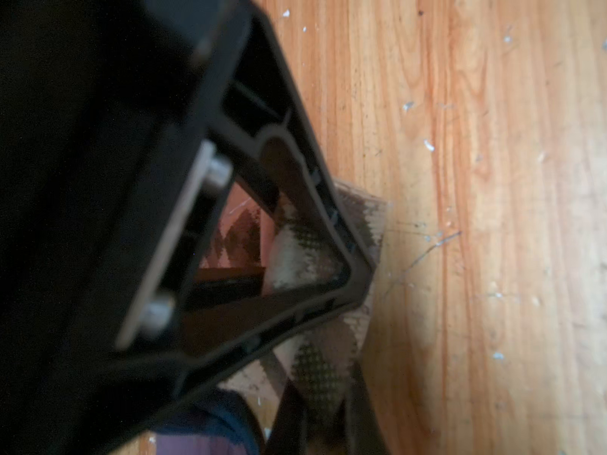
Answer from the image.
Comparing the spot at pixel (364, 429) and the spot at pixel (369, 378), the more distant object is the spot at pixel (369, 378).
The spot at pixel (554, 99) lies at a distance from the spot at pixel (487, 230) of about 4 centimetres.
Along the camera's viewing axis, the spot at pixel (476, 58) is 9 centimetres out.
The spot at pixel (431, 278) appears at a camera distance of 9 centimetres.
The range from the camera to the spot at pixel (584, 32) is 7 centimetres.
